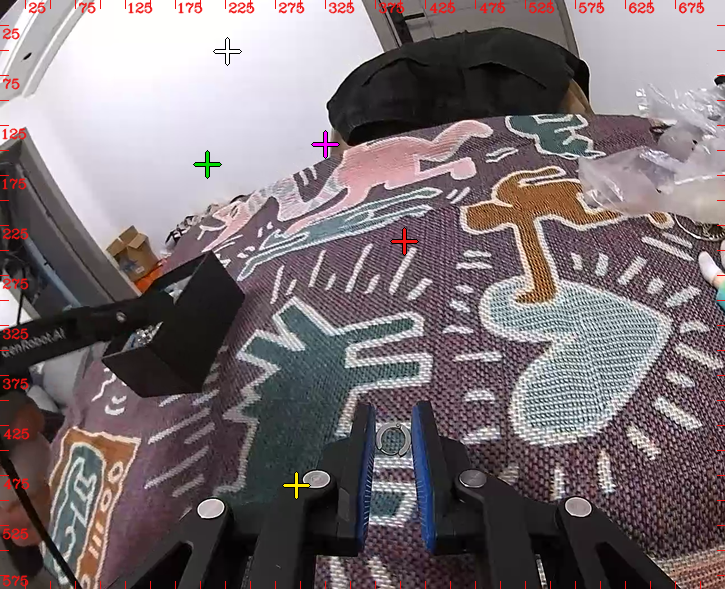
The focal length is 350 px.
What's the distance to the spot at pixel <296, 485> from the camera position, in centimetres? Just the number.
7

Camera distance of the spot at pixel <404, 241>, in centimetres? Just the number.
29

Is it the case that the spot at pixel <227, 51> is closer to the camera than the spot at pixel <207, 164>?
yes

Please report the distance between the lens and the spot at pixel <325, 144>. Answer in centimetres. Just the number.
168

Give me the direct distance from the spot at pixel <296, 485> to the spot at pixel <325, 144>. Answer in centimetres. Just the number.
182

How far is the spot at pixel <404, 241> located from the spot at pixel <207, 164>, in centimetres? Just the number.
195

